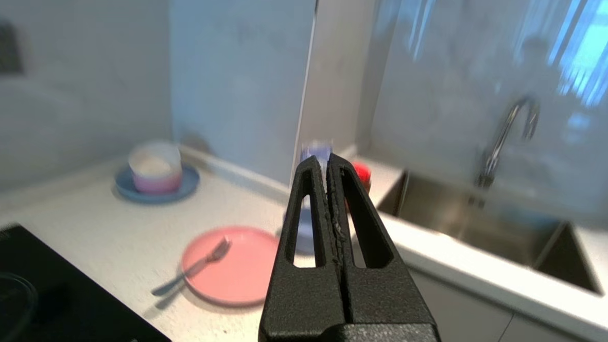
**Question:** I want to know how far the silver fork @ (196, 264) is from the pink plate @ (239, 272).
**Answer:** 8cm

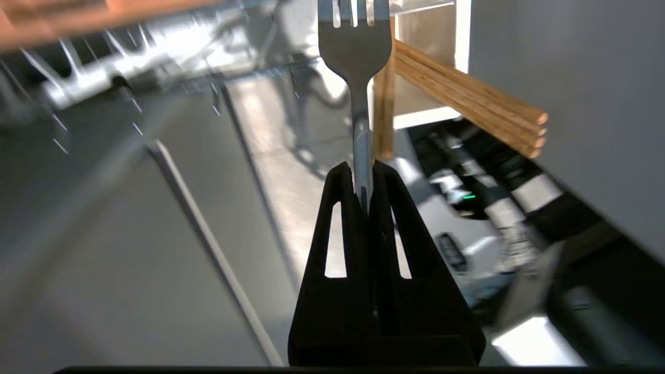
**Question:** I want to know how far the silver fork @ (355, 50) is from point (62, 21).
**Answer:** 22cm

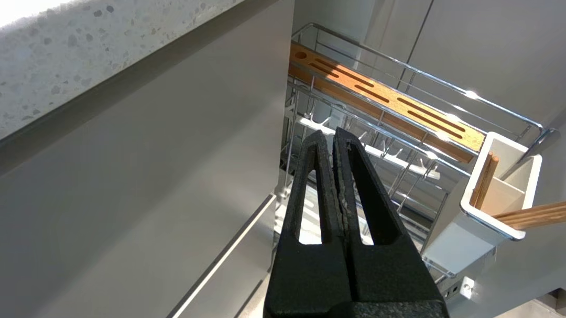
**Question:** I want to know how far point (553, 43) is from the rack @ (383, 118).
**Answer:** 29cm

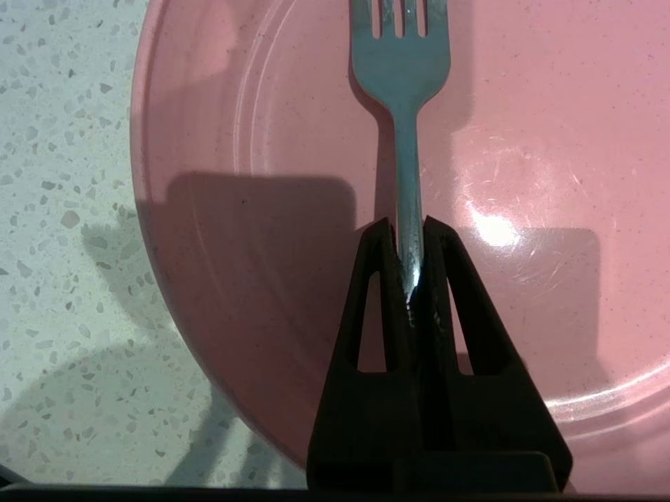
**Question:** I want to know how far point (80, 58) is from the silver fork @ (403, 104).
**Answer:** 10cm

